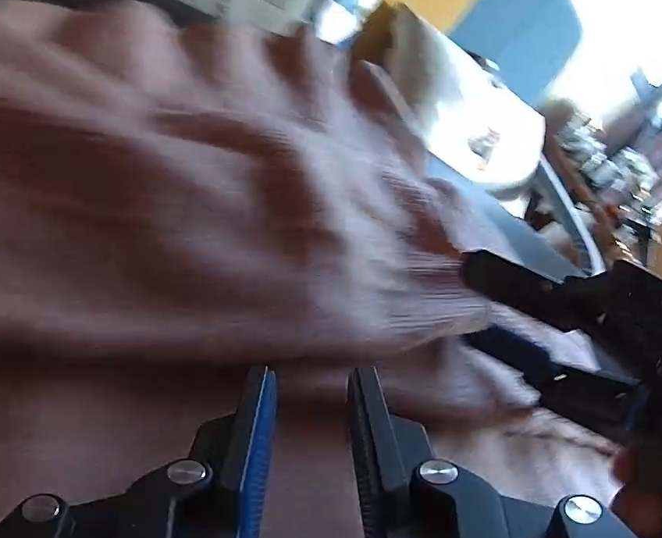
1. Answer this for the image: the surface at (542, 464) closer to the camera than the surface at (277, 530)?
No
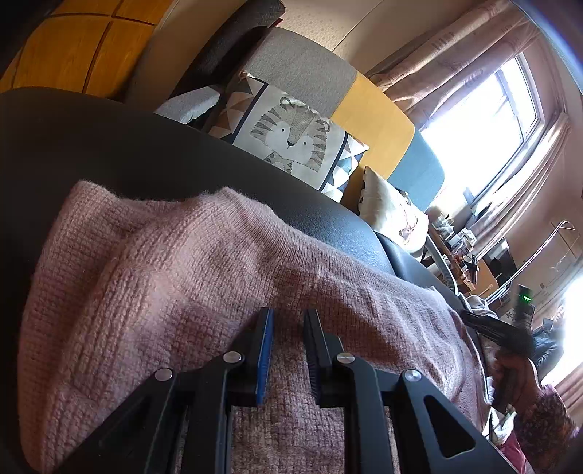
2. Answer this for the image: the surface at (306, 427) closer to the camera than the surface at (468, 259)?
Yes
